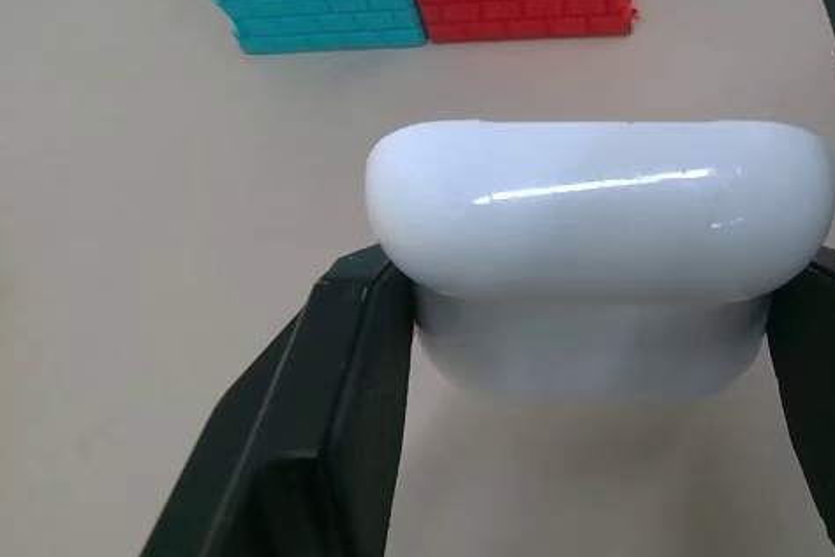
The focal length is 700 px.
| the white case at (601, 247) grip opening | 4.7 cm |
